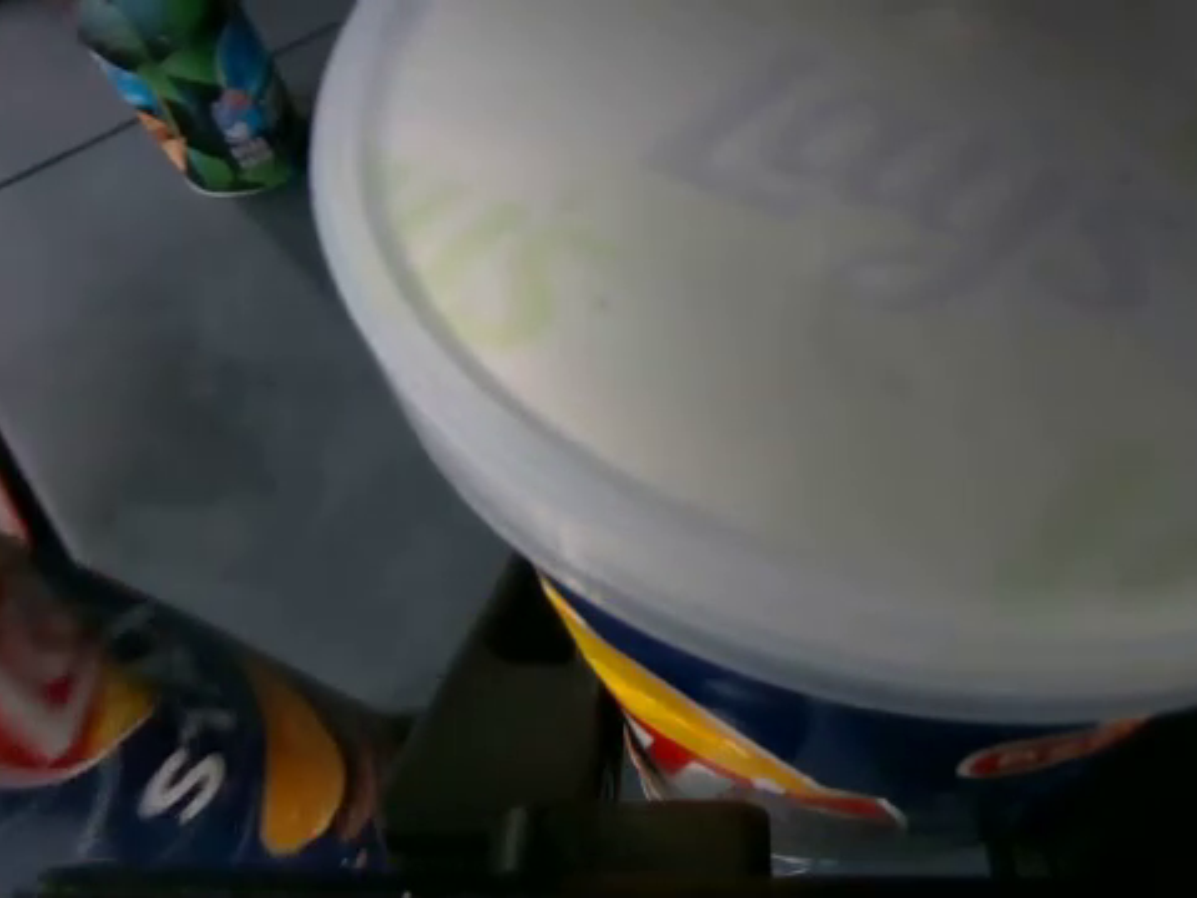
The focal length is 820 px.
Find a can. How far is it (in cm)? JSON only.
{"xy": [175, 48], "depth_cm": 33.9}
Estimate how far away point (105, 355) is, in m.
0.356
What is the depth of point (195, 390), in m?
0.343
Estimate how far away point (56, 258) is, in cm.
39.3
